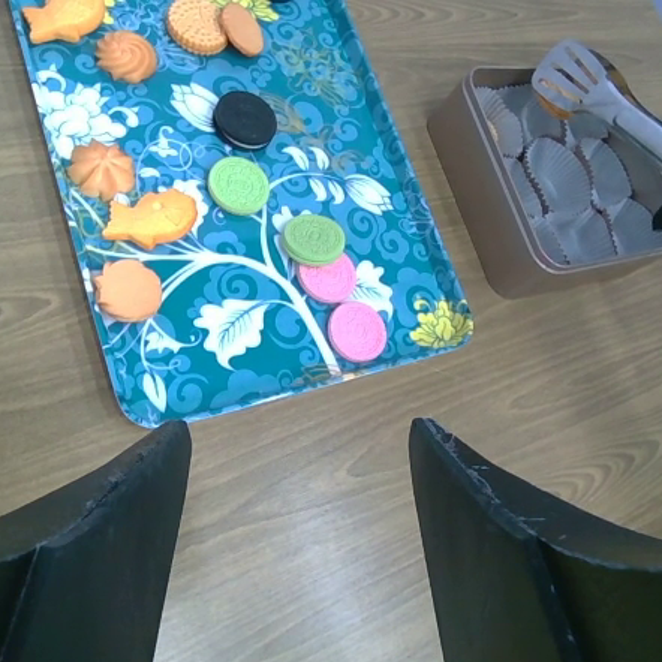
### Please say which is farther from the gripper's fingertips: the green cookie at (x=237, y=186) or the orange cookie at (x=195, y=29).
orange cookie

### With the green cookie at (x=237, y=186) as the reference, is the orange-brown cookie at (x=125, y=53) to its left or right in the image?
left

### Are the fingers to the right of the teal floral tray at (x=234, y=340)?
Yes

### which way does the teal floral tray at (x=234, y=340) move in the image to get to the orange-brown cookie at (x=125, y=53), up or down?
up

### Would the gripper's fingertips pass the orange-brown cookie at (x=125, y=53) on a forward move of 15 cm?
No

